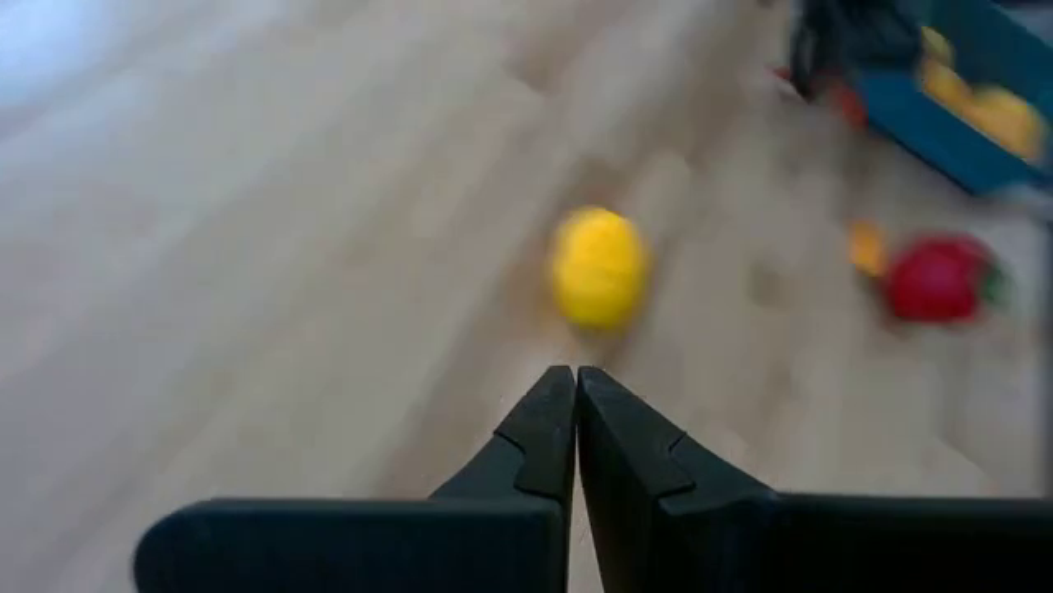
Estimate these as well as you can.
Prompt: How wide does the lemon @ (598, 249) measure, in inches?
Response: Something like 1.9 inches.

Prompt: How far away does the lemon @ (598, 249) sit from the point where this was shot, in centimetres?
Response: 27.3 centimetres.

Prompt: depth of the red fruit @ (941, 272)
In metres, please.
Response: The depth is 0.349 metres.

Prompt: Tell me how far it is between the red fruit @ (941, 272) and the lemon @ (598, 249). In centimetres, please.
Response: Close to 25.1 centimetres.

